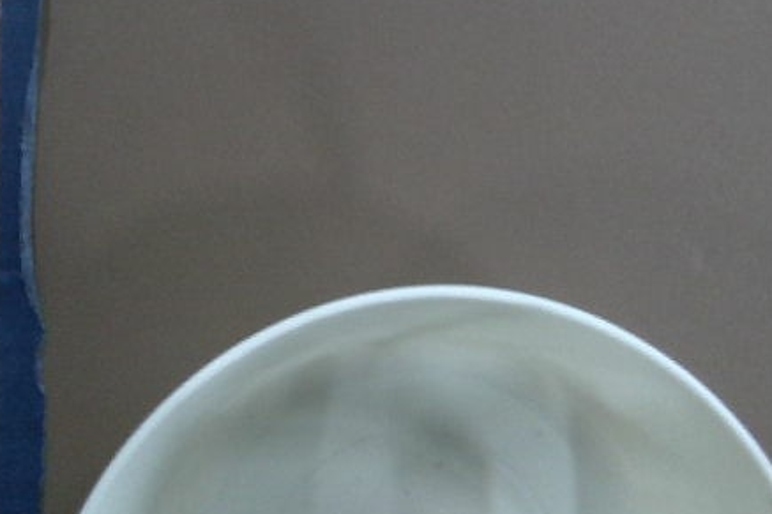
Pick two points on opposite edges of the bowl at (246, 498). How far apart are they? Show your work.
Actual span ≈ 11.3 cm
Edge pixels: (112, 462), (769, 462)
Apparent span = 769 - 112 = 657 px
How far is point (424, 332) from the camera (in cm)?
15.9
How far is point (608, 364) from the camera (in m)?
0.150
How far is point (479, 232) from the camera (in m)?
0.173
